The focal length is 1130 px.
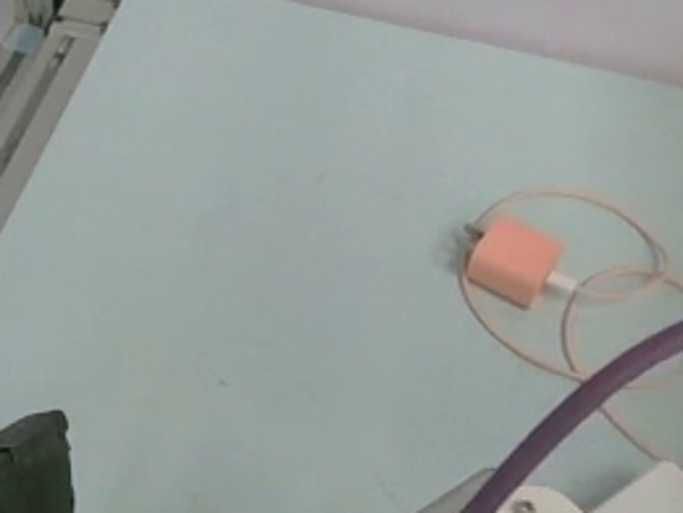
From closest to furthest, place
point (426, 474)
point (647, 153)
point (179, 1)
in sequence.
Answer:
point (426, 474) < point (647, 153) < point (179, 1)

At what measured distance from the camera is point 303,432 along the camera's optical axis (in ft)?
1.881

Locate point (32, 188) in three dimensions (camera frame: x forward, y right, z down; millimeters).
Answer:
(667, -177, -39)

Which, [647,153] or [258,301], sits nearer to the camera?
[258,301]

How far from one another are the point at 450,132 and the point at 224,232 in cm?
17.5

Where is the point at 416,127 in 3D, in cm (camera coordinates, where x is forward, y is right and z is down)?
(74.4, 5.0, -8.4)

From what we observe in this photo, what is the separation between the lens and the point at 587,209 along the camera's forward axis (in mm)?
712

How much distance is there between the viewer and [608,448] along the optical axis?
0.588 metres

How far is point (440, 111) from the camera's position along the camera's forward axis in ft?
2.488

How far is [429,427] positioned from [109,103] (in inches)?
11.81

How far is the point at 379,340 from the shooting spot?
2.033ft

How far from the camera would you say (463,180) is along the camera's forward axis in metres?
0.716

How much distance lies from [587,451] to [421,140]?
0.243 m

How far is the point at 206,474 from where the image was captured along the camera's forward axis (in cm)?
55.1

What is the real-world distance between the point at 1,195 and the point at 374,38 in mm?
280

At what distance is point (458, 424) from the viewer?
587mm

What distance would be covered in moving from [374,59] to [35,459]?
67.3cm

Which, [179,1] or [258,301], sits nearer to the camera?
[258,301]

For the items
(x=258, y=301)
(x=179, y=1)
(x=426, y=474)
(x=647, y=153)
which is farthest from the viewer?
(x=179, y=1)

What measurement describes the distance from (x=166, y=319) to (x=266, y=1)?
29.8 cm

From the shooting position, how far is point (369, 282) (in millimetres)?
647

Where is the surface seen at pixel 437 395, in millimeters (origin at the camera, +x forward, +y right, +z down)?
(598, 52, 74)
